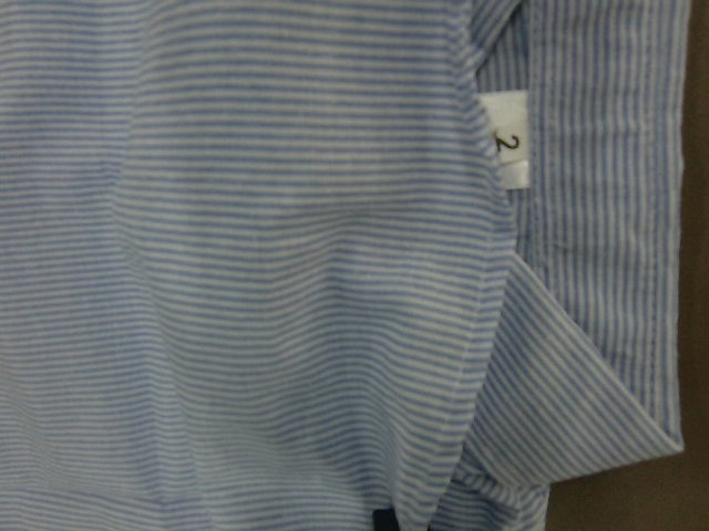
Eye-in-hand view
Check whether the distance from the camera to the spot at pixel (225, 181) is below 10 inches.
yes
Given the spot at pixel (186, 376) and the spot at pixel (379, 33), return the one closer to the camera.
spot at pixel (379, 33)
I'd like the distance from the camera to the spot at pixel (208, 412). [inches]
6.0
